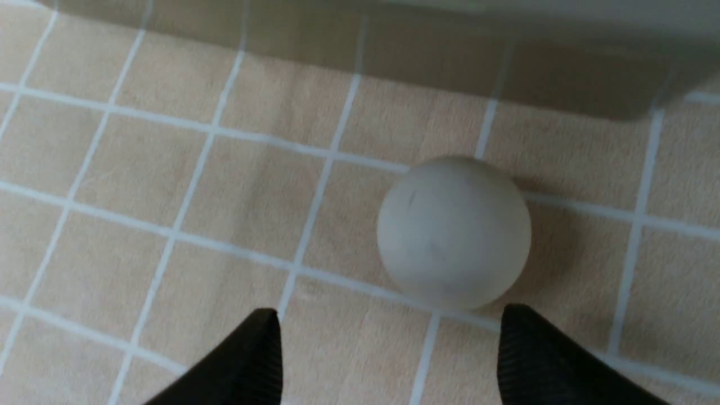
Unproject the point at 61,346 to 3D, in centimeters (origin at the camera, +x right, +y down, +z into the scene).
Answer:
(-10.6, 4.6, 17.6)

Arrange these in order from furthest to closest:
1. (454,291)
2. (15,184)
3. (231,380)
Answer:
(15,184), (454,291), (231,380)

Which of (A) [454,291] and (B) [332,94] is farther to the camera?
(B) [332,94]

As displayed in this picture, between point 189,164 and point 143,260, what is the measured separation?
3.7cm

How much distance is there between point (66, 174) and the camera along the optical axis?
19.6 cm

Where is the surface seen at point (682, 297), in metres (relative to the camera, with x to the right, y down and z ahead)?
(0.083, 0.023, 0.137)

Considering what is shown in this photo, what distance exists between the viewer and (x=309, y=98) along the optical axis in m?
0.181

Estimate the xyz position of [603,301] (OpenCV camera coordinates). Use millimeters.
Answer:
(64, 25, 142)

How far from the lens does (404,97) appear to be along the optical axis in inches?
6.79

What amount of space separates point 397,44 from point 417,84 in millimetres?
35

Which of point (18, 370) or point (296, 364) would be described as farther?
point (18, 370)

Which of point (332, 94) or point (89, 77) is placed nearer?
point (332, 94)

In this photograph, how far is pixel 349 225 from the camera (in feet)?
0.539

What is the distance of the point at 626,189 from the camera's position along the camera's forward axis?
0.148m

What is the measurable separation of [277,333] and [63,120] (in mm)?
151

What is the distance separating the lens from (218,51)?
196 millimetres

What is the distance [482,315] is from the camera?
5.81 inches

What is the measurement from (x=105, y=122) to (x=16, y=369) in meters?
0.095

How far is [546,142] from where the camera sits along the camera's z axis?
0.517 feet

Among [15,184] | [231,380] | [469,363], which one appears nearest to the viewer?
[231,380]

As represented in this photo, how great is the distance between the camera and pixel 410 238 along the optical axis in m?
0.122

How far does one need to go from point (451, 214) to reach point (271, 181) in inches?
3.07

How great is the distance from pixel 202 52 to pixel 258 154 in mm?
52
